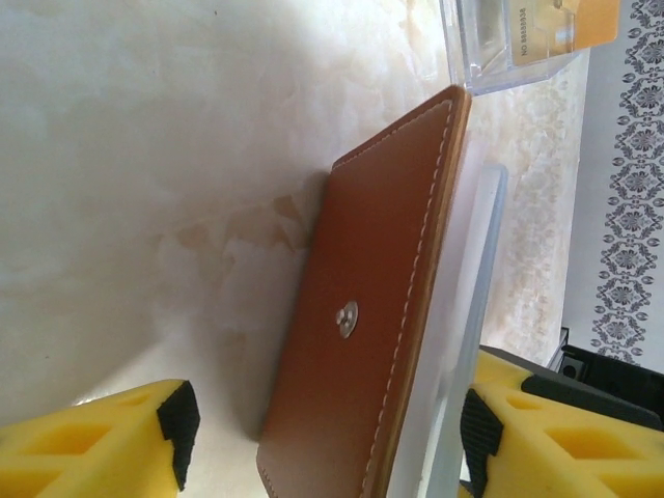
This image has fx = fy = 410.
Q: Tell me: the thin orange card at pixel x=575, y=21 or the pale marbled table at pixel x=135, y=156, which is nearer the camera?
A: the pale marbled table
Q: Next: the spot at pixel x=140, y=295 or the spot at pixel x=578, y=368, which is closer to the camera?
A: the spot at pixel x=140, y=295
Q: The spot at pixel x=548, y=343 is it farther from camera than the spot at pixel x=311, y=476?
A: yes
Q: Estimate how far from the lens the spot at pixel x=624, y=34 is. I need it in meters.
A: around 0.568 m
